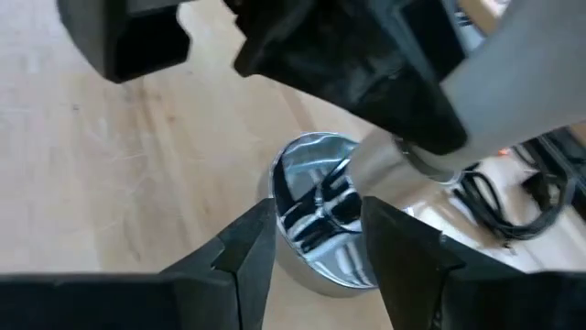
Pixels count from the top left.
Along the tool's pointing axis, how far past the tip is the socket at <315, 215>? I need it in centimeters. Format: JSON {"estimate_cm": 4.7}
